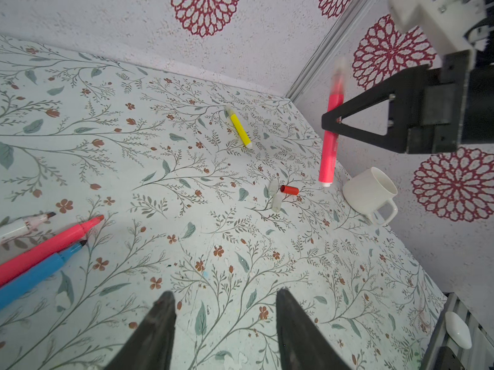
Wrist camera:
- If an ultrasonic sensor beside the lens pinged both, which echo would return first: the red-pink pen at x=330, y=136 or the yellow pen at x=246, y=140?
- the red-pink pen
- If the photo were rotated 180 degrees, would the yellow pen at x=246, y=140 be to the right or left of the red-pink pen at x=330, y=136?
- right
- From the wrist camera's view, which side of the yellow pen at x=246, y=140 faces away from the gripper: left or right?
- right
